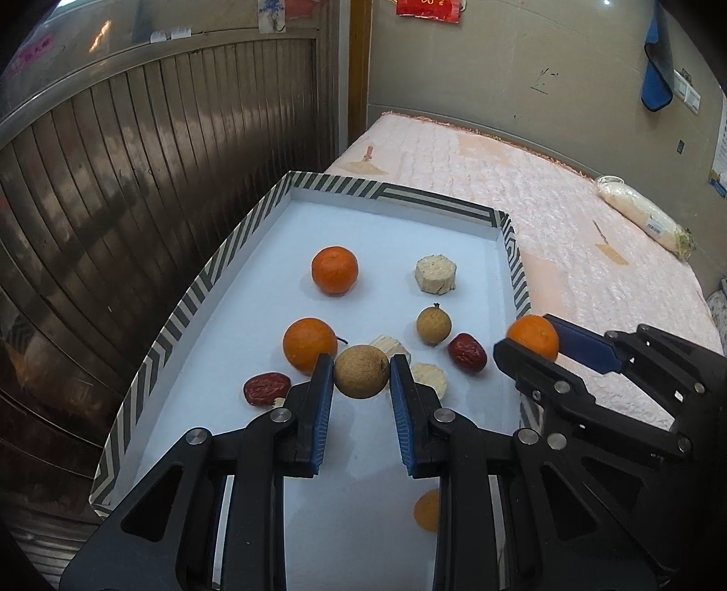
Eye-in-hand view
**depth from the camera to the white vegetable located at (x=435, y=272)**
Roughly 20.1 cm.

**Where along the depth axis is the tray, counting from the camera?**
Roughly 10.8 cm.

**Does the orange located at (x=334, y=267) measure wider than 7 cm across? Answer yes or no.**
No.

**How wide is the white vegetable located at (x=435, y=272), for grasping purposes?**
Roughly 3.0 cm.

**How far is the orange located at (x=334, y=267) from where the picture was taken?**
Roughly 18.8 cm.

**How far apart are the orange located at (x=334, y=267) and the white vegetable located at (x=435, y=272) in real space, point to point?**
Roughly 7.4 cm.

